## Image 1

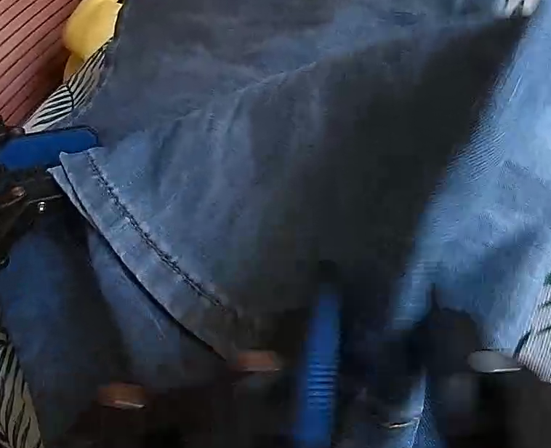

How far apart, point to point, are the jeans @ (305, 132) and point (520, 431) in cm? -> 13.4
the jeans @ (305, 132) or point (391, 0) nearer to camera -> jeans @ (305, 132)
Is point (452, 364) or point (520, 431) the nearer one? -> point (520, 431)
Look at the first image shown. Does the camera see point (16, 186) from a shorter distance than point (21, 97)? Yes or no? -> Yes.
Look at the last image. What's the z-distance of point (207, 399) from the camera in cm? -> 8.1
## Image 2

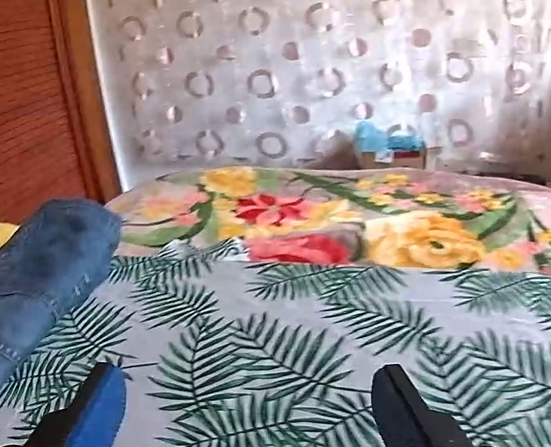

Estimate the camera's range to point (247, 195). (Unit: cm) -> 136.1
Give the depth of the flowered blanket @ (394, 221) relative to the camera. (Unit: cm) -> 114.3
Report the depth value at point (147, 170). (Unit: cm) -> 239.6
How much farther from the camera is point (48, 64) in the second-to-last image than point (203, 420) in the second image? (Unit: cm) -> 48.6
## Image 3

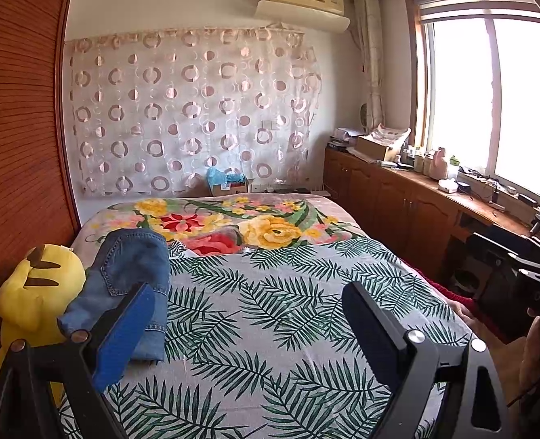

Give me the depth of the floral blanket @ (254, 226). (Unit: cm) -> 118.6
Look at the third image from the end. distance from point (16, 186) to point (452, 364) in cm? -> 18.8
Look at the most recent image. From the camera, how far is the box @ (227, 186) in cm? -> 200.0
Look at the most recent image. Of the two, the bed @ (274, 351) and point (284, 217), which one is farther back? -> point (284, 217)
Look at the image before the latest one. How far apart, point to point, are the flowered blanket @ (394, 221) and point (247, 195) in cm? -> 46.2
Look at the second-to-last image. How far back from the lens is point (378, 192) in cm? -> 132.7
